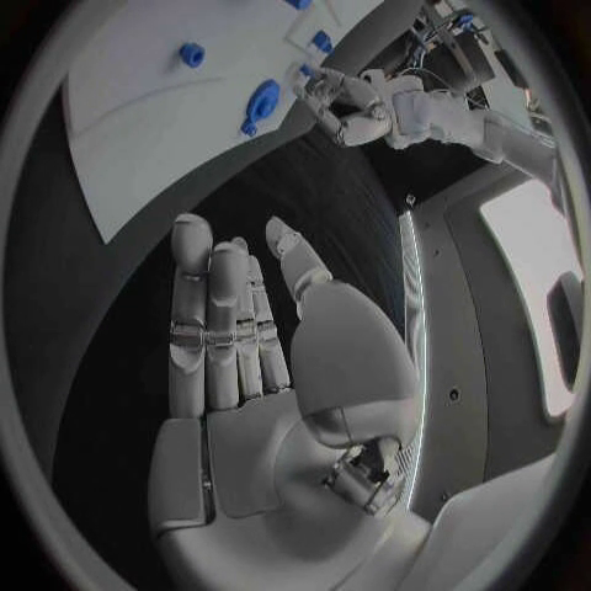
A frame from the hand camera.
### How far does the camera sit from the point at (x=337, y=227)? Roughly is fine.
117 centimetres

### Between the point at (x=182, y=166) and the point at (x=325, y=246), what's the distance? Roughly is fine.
94 centimetres

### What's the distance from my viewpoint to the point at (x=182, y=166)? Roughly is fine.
16 centimetres

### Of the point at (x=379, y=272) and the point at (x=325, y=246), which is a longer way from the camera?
the point at (x=379, y=272)

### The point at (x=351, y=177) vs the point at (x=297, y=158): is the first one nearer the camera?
no

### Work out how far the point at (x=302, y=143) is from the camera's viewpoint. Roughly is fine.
116 centimetres

